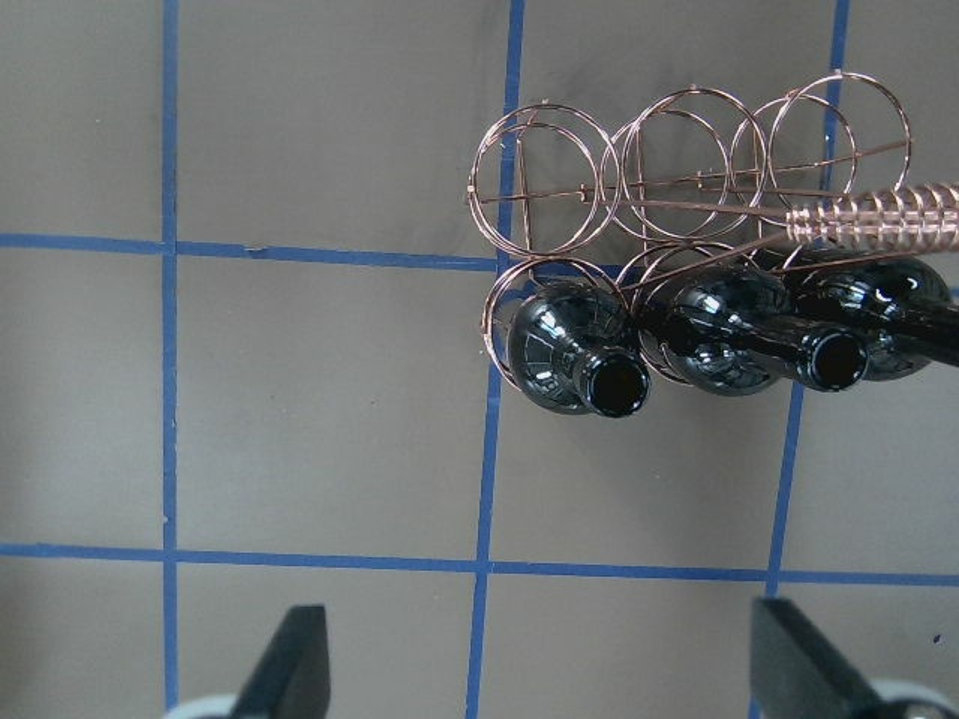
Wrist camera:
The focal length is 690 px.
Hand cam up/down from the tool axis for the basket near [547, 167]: up
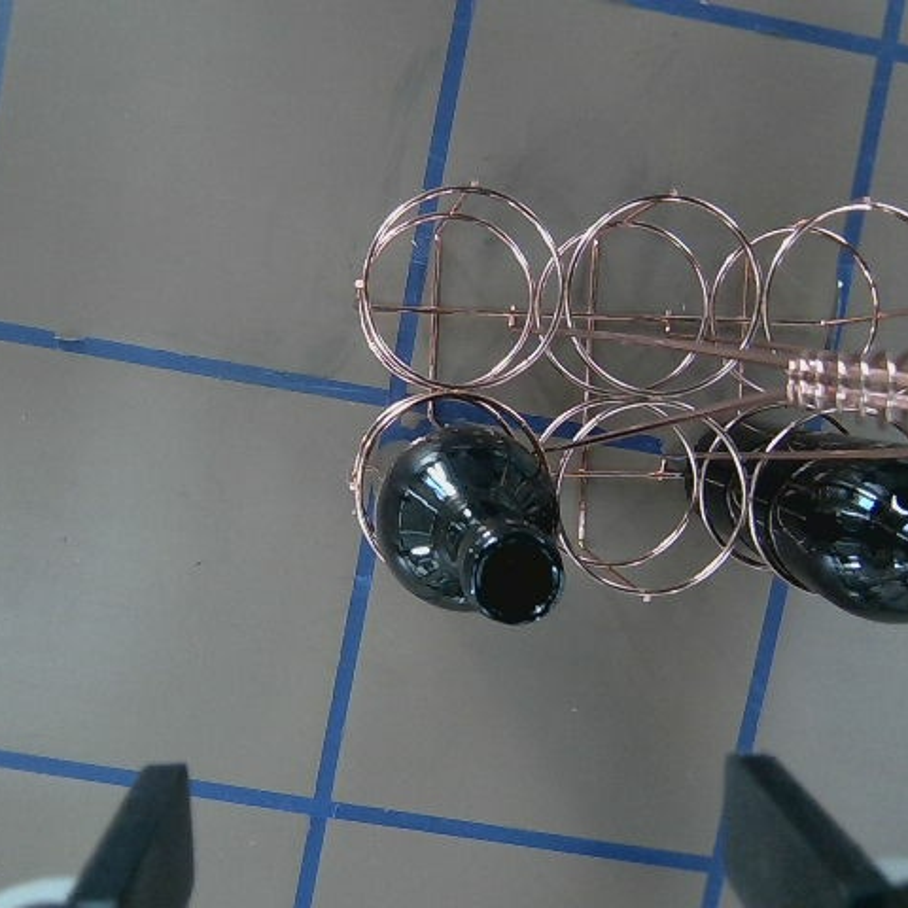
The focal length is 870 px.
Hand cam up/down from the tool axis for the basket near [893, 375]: up
